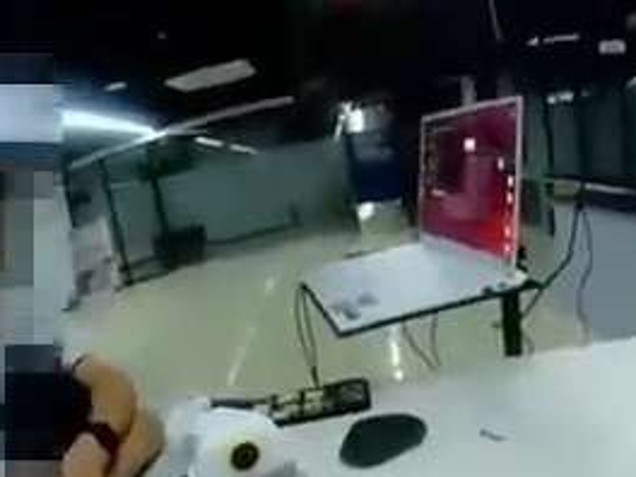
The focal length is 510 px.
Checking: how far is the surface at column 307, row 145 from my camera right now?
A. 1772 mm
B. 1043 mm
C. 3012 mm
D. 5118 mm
D
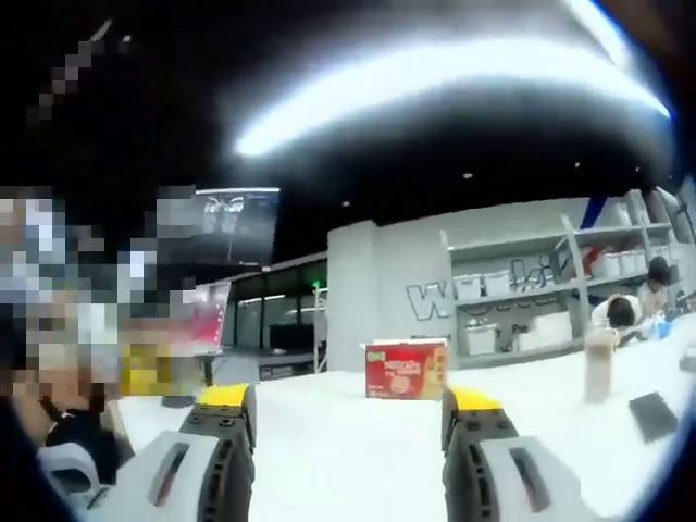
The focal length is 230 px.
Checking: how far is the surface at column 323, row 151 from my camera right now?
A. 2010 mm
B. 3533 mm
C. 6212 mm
A
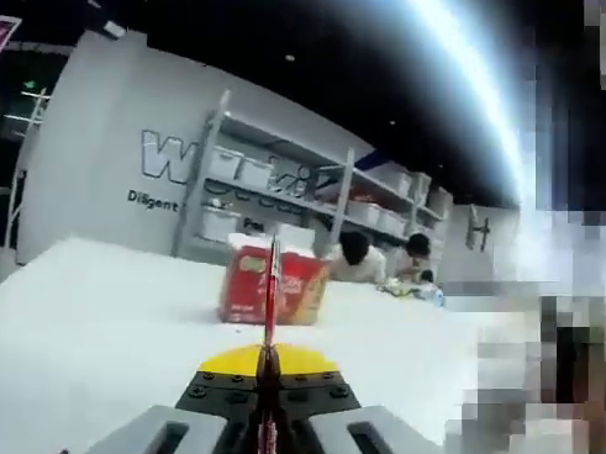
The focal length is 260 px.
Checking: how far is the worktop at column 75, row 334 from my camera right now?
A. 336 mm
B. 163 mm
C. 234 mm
C
